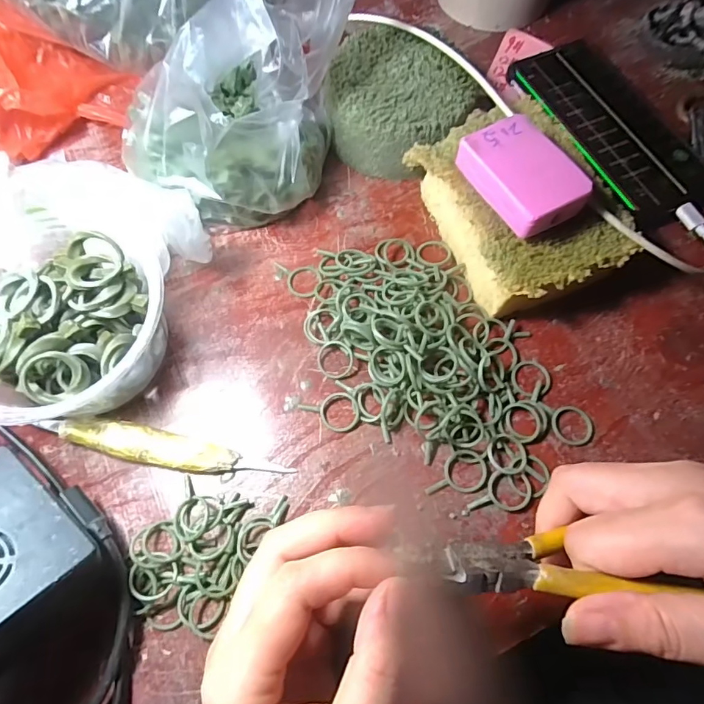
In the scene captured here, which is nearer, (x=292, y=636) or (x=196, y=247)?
(x=292, y=636)

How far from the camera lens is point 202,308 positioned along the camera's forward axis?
29.3 cm

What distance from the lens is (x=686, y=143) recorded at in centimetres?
33.0

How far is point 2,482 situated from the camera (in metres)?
0.205

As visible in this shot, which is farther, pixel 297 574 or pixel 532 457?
pixel 532 457

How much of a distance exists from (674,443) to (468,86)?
0.254 metres

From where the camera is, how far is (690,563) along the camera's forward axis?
0.515 feet

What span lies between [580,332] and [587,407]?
0.049 meters

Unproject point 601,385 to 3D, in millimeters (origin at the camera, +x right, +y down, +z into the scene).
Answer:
(146, 20, 271)

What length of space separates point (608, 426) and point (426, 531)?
12.0 cm

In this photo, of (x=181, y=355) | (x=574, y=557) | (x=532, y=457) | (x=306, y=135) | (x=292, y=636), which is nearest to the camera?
(x=292, y=636)

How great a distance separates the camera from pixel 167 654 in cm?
22.2

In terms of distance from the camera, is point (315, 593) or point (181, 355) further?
point (181, 355)

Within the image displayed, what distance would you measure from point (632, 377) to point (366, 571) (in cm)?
19.9

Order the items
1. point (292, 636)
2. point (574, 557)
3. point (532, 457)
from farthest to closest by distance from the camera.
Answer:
point (532, 457) > point (574, 557) > point (292, 636)

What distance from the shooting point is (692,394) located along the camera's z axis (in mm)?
269

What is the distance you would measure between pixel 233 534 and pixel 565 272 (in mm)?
227

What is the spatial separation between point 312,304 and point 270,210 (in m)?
0.069

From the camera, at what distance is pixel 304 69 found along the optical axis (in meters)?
0.270

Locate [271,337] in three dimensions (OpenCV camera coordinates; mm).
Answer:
(-50, -9, 285)

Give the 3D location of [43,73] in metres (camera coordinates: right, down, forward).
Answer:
(-0.218, -0.197, 0.327)

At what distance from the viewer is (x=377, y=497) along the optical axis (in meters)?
0.248

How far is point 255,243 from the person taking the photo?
1.022 ft
